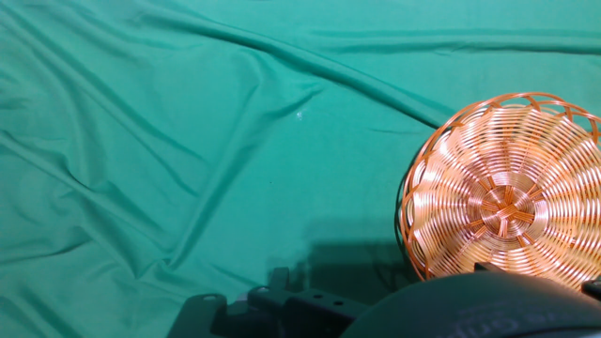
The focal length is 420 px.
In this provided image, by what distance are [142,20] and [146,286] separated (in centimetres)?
26.4

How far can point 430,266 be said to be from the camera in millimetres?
401

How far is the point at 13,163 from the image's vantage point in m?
0.425

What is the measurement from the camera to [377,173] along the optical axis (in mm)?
424

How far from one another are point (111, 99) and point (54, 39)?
8.1 centimetres

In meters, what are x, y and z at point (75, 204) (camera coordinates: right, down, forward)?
(-0.230, 0.033, 0.424)

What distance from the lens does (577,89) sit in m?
0.420

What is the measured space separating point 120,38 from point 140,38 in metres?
0.019

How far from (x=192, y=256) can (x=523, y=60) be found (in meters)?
0.380

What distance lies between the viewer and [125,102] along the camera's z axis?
422 mm

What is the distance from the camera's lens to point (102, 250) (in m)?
0.425

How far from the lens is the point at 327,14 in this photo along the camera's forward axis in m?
0.419

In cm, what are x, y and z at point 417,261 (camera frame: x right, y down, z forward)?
(10.3, 8.4, 39.4)

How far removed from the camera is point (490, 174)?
41.5cm

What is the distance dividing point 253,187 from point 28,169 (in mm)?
224

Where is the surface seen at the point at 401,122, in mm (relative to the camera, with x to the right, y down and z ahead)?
(94, -48, 422)

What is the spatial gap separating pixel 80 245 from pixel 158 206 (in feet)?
0.287

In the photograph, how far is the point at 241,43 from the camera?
41.9 cm
